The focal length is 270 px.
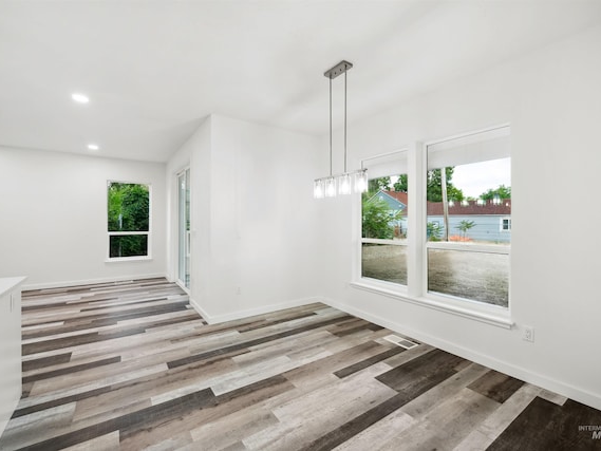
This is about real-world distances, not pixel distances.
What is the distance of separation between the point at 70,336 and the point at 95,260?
3.10m

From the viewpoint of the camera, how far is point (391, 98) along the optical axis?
320 cm

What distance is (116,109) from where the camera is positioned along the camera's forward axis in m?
3.35

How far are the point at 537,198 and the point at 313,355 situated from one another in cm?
247

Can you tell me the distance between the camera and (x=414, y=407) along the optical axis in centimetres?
205

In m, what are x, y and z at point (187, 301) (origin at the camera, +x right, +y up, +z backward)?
(-1.92, -1.28, -4.51)

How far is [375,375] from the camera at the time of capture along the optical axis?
2.45 metres

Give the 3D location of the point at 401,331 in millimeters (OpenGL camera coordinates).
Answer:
(1223, -1283, -3335)

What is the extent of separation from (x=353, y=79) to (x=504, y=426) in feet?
10.1

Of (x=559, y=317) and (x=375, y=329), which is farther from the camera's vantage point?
(x=375, y=329)

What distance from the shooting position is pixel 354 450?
164 cm

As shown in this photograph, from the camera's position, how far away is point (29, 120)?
12.0 feet

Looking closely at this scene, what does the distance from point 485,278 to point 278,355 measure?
2.25 metres

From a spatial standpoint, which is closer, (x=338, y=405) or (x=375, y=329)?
(x=338, y=405)

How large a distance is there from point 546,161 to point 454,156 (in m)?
0.85

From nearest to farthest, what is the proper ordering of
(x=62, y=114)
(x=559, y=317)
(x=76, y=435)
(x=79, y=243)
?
(x=76, y=435) → (x=559, y=317) → (x=62, y=114) → (x=79, y=243)

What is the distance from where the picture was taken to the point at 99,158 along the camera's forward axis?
5701mm

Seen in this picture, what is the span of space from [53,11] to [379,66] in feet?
8.28

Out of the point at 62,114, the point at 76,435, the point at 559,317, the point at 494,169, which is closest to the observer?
the point at 76,435

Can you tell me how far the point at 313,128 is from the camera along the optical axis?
4212mm

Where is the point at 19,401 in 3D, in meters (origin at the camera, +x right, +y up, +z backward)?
(-2.14, -1.34, -1.98)

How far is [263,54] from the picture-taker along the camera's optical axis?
7.59 feet
